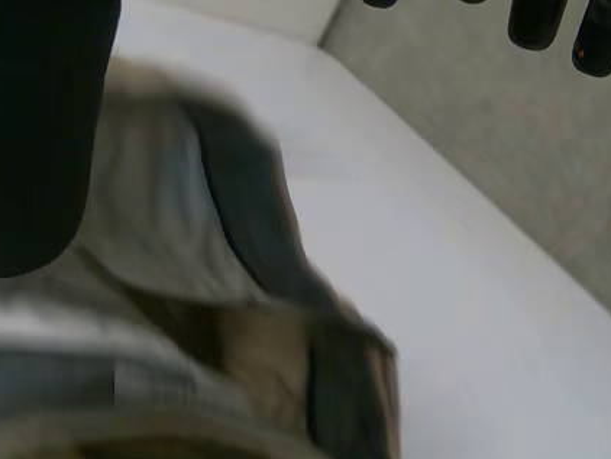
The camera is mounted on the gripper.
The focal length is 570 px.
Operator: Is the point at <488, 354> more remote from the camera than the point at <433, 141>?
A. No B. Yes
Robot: A
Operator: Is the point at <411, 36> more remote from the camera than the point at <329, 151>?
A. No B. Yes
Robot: B
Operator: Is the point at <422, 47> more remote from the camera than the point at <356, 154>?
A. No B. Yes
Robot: B
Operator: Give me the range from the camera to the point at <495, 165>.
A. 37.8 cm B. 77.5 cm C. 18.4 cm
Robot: B
